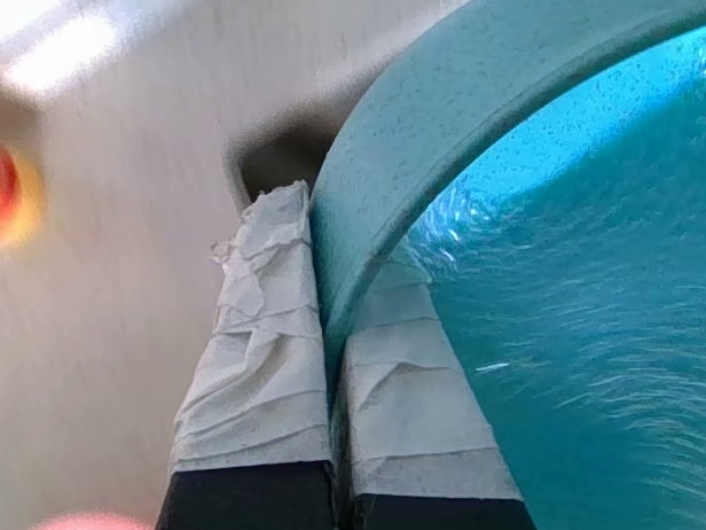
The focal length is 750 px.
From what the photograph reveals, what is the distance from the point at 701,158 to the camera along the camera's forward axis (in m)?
0.143

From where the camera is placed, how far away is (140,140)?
41.3 cm

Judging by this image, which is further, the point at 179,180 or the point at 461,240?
the point at 179,180

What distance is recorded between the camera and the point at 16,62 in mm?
408

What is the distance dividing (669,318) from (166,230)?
29.9 cm

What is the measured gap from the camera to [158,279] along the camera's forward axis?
399 millimetres

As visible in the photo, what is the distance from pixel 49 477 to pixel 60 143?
196mm

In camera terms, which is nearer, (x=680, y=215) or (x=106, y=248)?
(x=680, y=215)

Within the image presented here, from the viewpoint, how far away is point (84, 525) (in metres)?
0.366

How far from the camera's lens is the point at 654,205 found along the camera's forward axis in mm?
147

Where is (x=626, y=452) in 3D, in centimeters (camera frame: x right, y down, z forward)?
(5.1, 3.5, 15.2)

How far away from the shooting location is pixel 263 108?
39.4 centimetres

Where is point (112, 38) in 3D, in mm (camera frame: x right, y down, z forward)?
(-141, -133, 420)

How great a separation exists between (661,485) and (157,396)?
292mm

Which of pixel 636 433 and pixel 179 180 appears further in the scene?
pixel 179 180

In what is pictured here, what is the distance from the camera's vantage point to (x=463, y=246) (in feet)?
0.507

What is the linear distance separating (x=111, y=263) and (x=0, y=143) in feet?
0.377

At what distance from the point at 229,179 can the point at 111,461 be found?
0.166 meters

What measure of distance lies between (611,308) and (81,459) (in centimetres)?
33.3

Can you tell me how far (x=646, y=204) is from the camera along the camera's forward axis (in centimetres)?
14.7

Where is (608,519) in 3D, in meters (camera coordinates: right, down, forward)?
(0.046, 0.047, 0.149)
